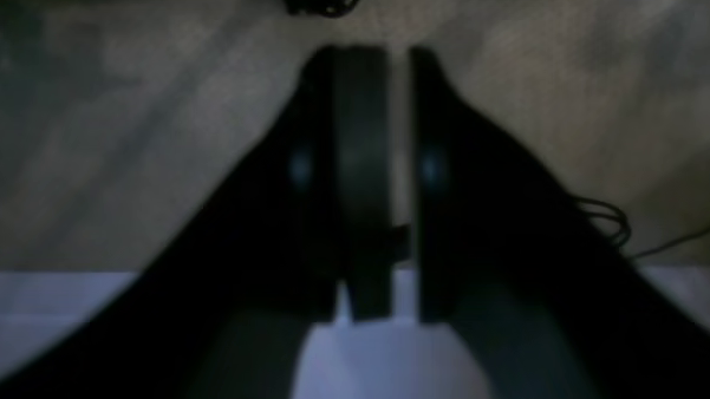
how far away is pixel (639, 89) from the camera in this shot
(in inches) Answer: ~28.1 inches.
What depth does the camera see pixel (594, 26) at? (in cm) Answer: ~64.7 centimetres.
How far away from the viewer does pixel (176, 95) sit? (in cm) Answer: ~79.7 centimetres.
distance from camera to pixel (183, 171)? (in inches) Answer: ~36.5 inches.
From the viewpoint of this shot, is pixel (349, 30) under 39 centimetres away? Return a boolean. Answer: False
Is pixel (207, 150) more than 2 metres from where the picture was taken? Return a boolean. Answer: False
